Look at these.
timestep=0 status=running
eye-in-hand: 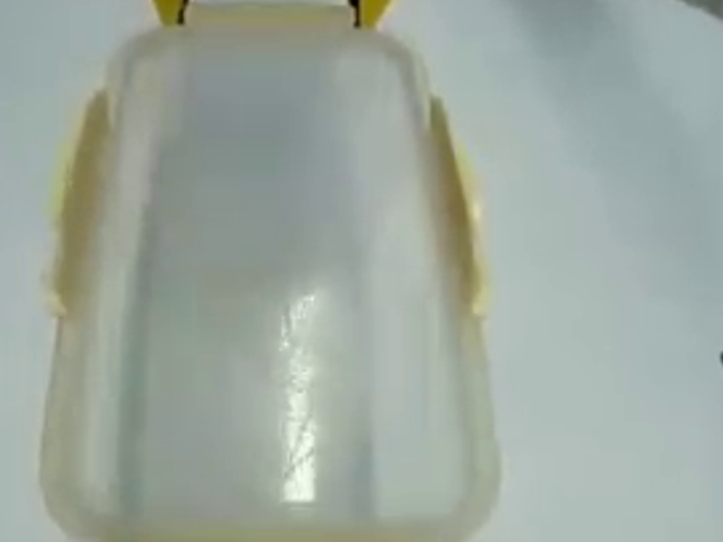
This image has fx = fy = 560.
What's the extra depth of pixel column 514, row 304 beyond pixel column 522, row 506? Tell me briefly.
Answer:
5.2 centimetres more distance.
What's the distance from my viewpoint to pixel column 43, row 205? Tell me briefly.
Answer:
Roughly 27.0 centimetres from the viewpoint.
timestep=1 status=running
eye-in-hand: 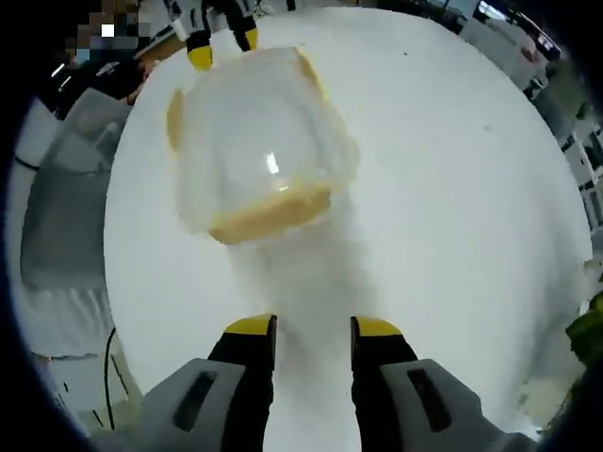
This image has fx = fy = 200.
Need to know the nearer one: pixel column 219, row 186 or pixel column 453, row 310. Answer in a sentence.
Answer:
Pixel column 453, row 310 is nearer the lens.
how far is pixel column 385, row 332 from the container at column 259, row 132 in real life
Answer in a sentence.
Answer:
It's about 21.1 centimetres.
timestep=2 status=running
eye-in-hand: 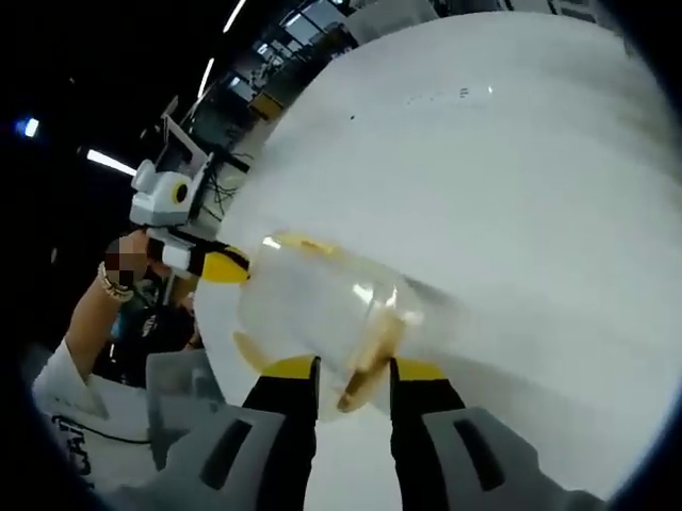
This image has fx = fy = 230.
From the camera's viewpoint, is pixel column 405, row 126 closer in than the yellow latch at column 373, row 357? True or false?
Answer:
False.
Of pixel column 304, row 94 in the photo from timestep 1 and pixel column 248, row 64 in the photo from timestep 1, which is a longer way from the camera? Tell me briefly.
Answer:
pixel column 248, row 64 in the photo from timestep 1
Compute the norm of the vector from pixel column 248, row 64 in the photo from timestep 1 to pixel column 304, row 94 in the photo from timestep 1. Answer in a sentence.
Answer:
It comes to 15.4 centimetres.
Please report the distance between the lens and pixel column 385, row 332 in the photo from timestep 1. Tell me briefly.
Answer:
About 9.1 centimetres.
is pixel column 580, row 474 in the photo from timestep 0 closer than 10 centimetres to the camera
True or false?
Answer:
False.
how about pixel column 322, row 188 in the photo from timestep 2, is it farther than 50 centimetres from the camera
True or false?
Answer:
False.
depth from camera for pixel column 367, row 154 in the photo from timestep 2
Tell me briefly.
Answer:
29.3 centimetres from the camera.
